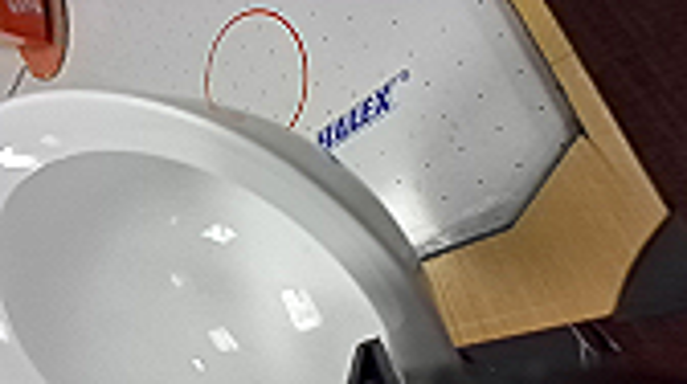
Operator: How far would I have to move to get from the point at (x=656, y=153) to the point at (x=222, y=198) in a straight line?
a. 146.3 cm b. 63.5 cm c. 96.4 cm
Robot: c. 96.4 cm
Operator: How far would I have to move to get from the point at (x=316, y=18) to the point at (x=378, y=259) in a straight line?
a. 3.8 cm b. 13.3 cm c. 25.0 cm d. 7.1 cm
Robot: c. 25.0 cm
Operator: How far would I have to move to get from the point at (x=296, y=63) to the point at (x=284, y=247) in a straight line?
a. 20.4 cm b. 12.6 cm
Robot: a. 20.4 cm
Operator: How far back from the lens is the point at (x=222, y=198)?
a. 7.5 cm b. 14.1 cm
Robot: b. 14.1 cm
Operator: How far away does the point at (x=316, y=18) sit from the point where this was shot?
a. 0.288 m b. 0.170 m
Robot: a. 0.288 m
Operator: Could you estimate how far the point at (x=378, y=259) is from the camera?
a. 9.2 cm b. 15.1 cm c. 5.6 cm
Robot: a. 9.2 cm
